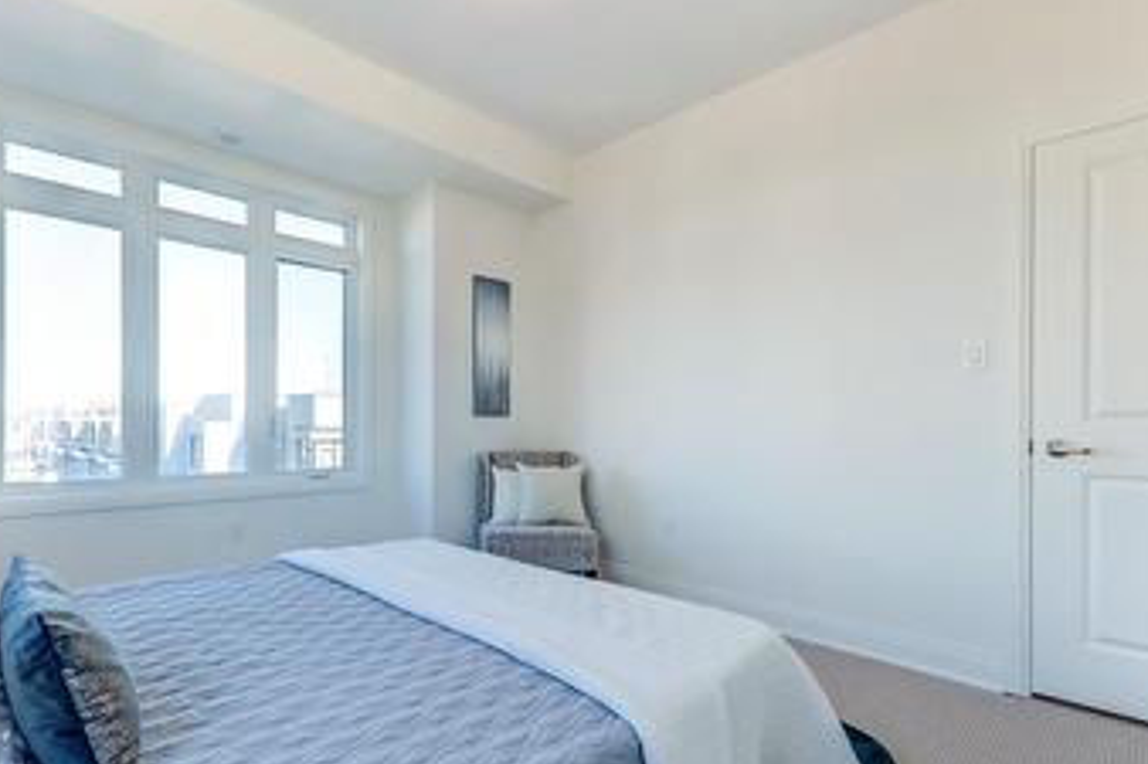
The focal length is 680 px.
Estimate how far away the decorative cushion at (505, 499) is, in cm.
412.9
